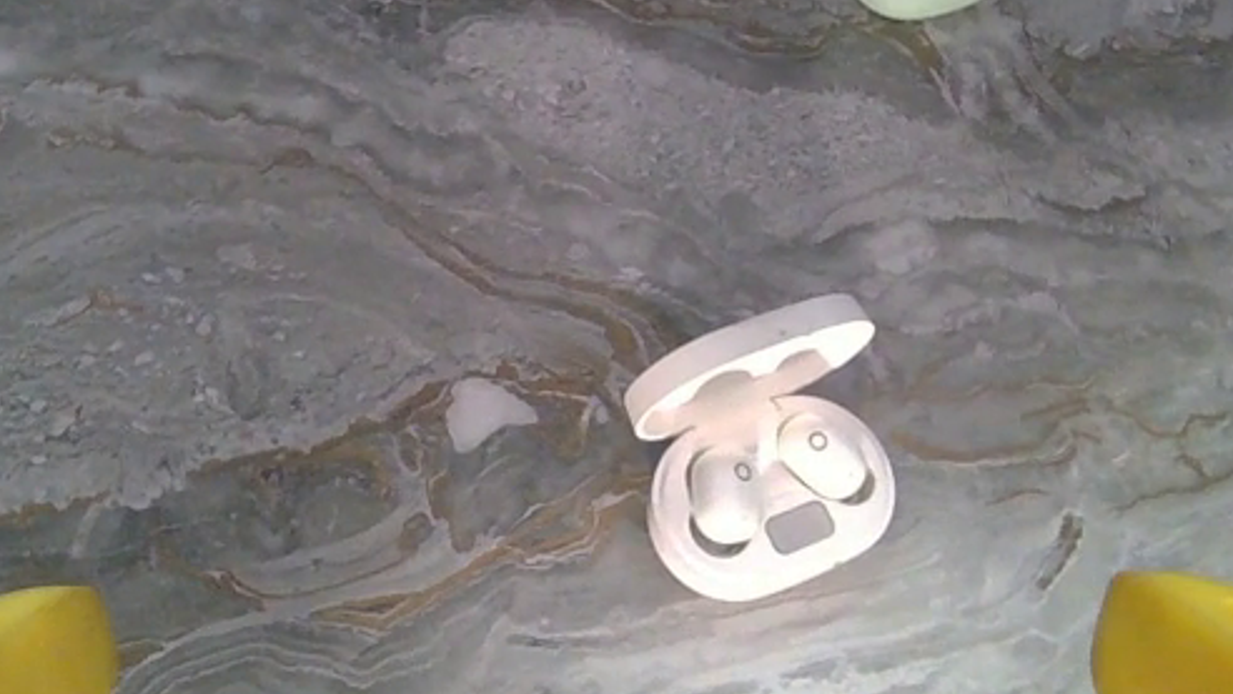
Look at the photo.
(1) Is it a mistake to think the white oval plastic charging case located at (717, 397) is smaller in real life than the small whitish plastic earbud located at (813, 452)?
Solution: Yes.
(2) The left gripper takes the small whitish plastic earbud located at (813, 452) and the right gripper takes the white oval plastic charging case located at (717, 397), both held across their width. Which gripper is opened further, right arm or left arm?
Solution: Right arm.
